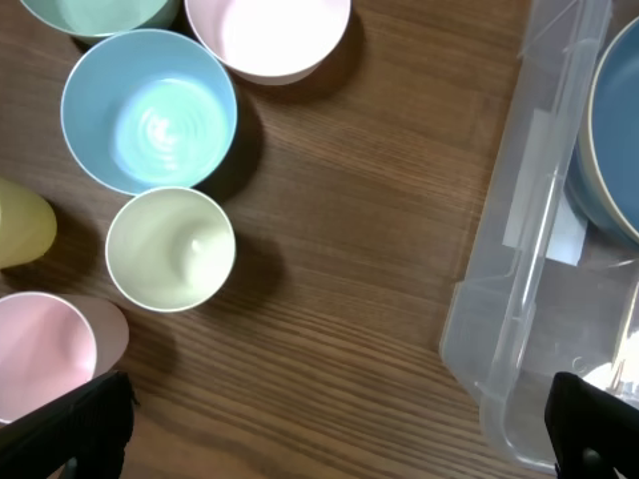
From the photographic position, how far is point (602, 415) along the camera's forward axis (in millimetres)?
73

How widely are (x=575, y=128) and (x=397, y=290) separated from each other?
0.585 ft

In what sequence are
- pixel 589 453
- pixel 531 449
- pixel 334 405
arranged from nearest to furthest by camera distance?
pixel 589 453
pixel 531 449
pixel 334 405

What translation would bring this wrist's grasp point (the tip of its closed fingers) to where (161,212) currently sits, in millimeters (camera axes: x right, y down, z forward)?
(-111, -53, 205)

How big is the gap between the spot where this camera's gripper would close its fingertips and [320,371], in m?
0.263

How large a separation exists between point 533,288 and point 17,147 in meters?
0.385

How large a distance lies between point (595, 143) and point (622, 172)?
35 millimetres

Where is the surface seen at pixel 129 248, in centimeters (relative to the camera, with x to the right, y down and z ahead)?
(-12.2, 0.6, 28.4)

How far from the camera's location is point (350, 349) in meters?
0.349

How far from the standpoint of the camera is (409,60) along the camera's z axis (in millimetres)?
365

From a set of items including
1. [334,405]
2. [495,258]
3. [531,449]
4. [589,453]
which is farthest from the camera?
[334,405]

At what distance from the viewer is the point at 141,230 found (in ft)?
0.969

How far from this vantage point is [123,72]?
0.333m

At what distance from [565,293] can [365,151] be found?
0.689ft

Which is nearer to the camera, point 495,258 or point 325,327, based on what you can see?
point 495,258

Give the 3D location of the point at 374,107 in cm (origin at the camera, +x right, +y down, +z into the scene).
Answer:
(4.7, -11.1, 36.1)

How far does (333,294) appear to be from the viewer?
1.152 ft

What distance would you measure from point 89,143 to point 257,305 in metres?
0.173

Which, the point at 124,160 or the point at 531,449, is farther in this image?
the point at 124,160

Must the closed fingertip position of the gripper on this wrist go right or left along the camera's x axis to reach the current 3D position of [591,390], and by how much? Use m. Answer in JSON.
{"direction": "right", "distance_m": 0.048}

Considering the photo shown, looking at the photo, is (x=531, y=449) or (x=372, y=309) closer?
(x=531, y=449)

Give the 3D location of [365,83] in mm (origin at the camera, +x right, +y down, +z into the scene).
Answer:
(39, -132, 362)

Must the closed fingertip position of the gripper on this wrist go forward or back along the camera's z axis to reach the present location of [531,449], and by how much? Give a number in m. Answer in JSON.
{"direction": "forward", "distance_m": 0.123}

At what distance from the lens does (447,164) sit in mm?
361

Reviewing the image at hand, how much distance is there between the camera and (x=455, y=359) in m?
0.333

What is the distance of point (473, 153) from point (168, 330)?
0.289 metres

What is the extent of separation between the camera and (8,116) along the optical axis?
0.350 metres
